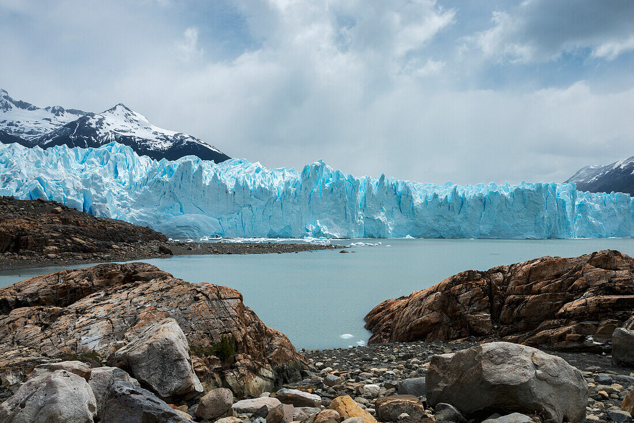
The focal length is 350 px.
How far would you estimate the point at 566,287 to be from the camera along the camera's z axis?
469 cm

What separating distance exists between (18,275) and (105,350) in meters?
13.0

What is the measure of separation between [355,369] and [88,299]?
2.93 meters

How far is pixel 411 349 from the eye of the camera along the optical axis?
464 cm

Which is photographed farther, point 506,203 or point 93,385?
point 506,203

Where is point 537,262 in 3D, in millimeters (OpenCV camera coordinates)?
(3245, 751, 5164)

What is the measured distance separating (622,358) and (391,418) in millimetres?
2652

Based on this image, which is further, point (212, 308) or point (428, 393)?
point (212, 308)

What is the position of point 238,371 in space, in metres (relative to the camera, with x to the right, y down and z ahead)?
(-0.64, 1.32, 2.89)

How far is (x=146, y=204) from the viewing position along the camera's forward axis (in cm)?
3725

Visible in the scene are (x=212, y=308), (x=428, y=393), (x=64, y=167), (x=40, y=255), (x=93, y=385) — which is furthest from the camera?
(x=64, y=167)

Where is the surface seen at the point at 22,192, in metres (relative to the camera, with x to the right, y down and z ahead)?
(-26.80, -1.76, 31.95)

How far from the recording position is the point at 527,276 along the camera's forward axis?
5070mm

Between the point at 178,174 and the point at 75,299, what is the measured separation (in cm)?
3599

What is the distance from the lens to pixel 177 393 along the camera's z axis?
2.27 metres

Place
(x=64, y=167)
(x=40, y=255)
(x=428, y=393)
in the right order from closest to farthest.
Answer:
(x=428, y=393) → (x=40, y=255) → (x=64, y=167)

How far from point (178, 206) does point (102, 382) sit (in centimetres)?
3844

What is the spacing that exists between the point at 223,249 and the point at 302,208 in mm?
15945

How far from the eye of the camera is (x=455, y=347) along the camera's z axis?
4535 mm

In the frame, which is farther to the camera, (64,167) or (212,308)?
(64,167)

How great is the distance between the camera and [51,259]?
16094 mm

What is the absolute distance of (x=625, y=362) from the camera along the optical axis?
3330 millimetres

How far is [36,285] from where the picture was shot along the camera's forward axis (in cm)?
414
